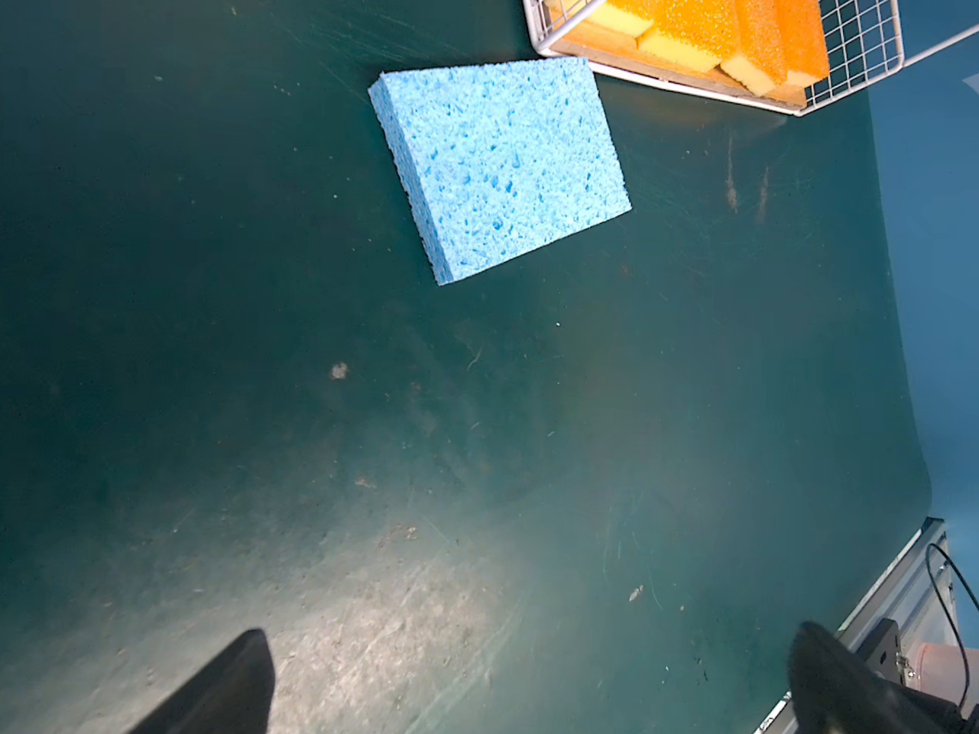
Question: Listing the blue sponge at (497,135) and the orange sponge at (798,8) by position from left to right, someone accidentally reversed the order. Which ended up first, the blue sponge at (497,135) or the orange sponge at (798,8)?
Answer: The orange sponge.

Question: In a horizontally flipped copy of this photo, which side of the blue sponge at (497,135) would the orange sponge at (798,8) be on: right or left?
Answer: Left.

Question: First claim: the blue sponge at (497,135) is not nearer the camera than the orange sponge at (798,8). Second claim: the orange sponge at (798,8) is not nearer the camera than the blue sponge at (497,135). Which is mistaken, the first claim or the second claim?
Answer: The first claim.

